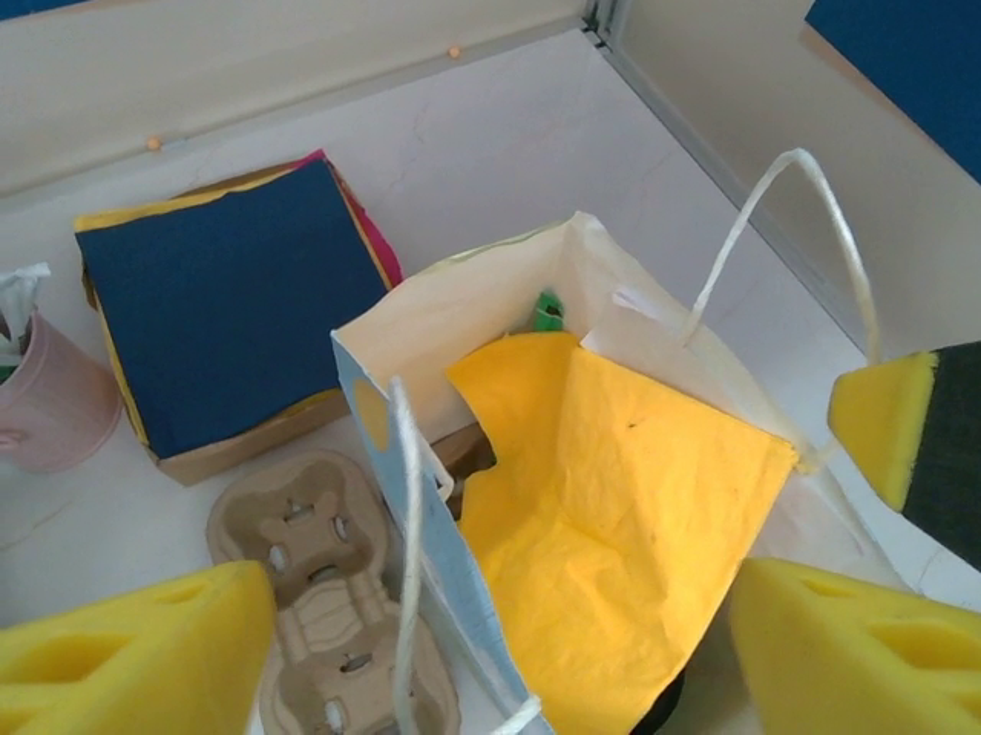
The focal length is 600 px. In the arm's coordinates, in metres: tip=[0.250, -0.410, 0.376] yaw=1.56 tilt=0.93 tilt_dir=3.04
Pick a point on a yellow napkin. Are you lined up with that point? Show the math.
Yellow napkin: at (610, 524)
Going straight down, the gripper lands at: (444, 652)
Error right in the picture ≈ 0.067 m
Error up in the picture ≈ 0.046 m
Picture right, in the arm's axes = (cos(yaw), sin(yaw)) = (cos(1.56), sin(1.56)) = (0.011, 1.000)
Picture up, in the arm's axes = (-sin(yaw), cos(yaw)) = (-1.000, 0.011)
Move = error right × picture right + error up × picture up = 0.067 × (0.011, 1.000) + 0.046 × (-1.000, 0.011) = (-0.045, 0.068) m
New position = tip + move = (0.250, -0.410) + (-0.045, 0.068) = (0.205, -0.342) m
Distance to move = √((-0.045)² + 0.068²) = 0.082 m
Lined up (within 0.02 m)? 0.082 ≥ 0.02, so no
